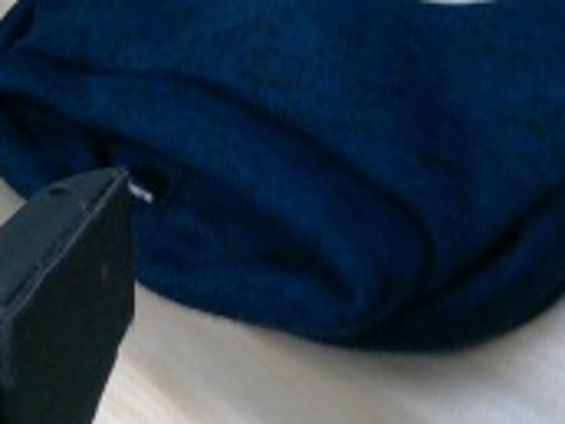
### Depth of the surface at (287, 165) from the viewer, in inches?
6.7 in

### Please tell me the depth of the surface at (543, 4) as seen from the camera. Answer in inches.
7.3 in

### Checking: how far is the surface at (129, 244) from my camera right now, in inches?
3.8 in

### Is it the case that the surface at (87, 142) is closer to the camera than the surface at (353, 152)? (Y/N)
N

